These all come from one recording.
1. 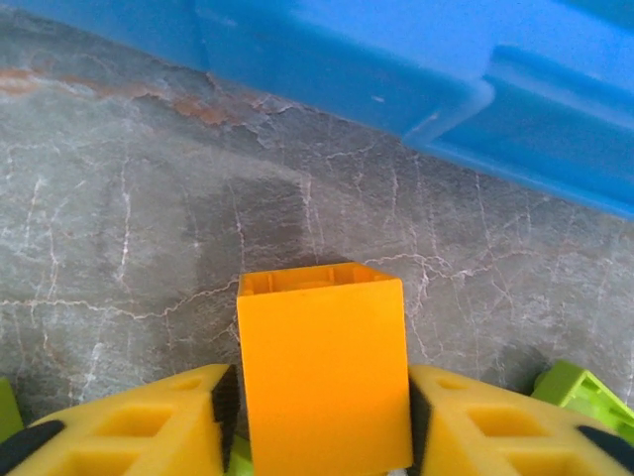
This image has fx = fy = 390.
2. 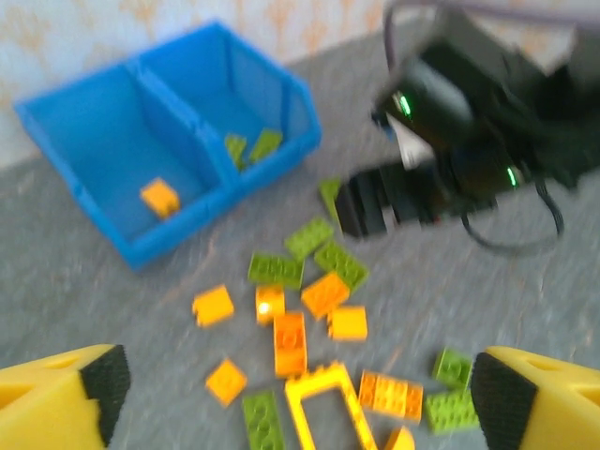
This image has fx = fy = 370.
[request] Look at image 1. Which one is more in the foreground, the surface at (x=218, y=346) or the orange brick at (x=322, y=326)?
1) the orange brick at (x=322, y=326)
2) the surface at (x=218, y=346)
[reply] 1)
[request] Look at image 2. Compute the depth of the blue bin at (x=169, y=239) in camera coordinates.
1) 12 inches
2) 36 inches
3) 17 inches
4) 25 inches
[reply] 3)
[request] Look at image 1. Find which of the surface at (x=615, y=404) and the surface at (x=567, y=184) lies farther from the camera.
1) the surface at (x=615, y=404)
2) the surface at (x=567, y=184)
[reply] 1)
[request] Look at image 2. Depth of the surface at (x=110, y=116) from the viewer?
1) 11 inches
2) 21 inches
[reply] 2)
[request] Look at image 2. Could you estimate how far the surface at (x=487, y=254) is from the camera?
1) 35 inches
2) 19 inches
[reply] 2)
